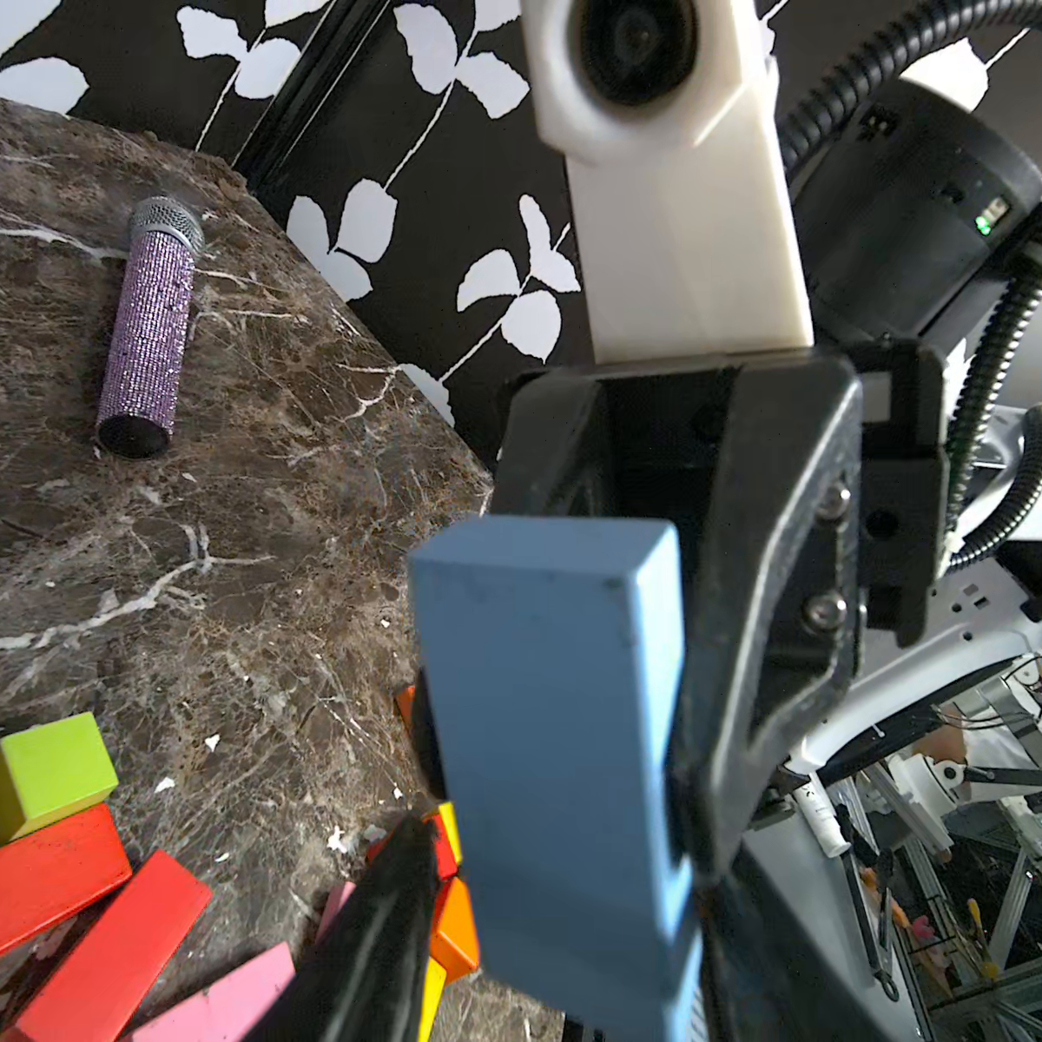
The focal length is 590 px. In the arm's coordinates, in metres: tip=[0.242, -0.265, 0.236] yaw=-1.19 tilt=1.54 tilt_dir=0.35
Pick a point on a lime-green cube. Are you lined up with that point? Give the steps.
Lime-green cube: pixel (43, 775)
Where the gripper would land if lowered straight down: below the image
Gap right in the image ≈ -0.069 m
Gap up in the image ≈ 0.080 m
Image right, in the arm's axes = (cos(yaw), sin(yaw)) = (cos(-1.19), sin(-1.19)) = (0.372, -0.928)
Image up, in the arm's axes = (-sin(yaw), cos(yaw)) = (0.928, 0.372)
Move = gap right · image right + gap up · image up = -0.069 · (0.372, -0.928) + 0.080 · (0.928, 0.372) = (0.049, 0.094) m
Goal = tip + move = (0.242, -0.265) + (0.049, 0.094) = (0.291, -0.171) m
Length of the move = √(0.049² + 0.094²) = 0.106 m
Lined up (within 0.02 m)? 0.106 ≥ 0.02, so no
